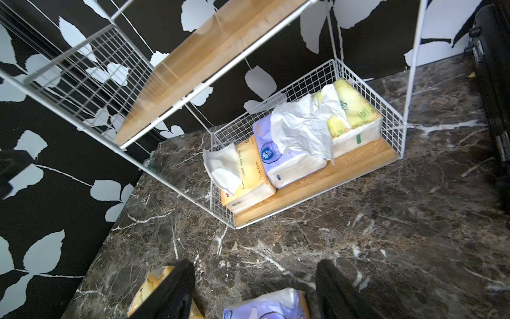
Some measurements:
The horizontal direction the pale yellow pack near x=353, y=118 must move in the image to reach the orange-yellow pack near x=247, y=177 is left.
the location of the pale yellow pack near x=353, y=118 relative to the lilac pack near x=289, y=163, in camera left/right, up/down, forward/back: 0.099 m right, 0.065 m up and 0.009 m back
